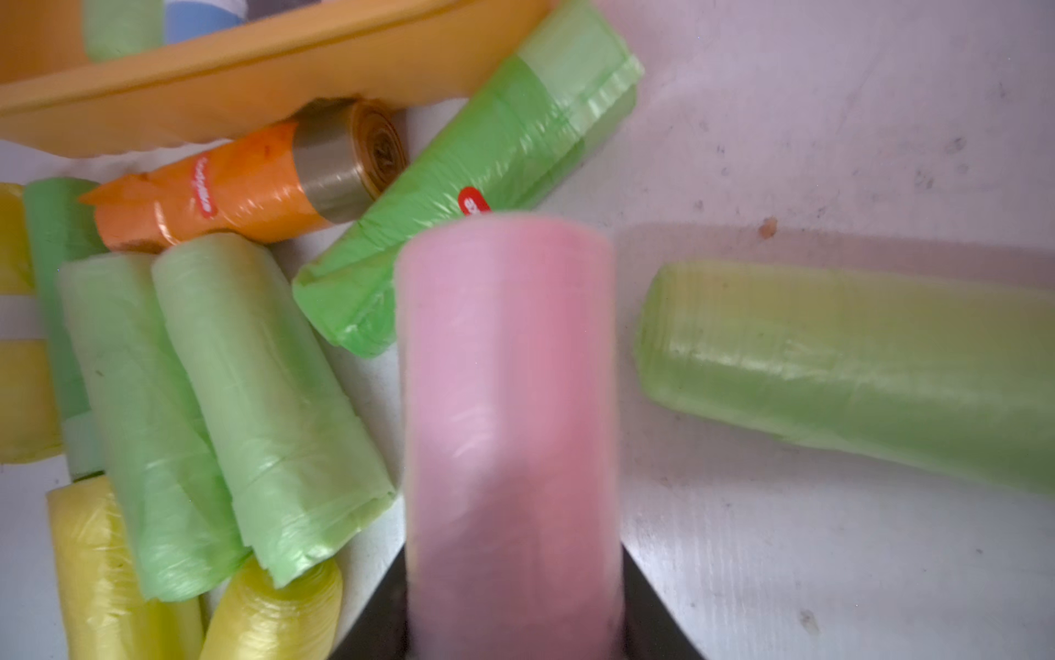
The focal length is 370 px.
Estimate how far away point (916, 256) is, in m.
0.134
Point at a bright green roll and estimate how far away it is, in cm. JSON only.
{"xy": [302, 466], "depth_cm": 14.4}
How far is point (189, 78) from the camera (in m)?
0.136
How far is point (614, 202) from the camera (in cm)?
16.1
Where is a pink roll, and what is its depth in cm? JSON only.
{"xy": [503, 282], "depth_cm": 7.1}
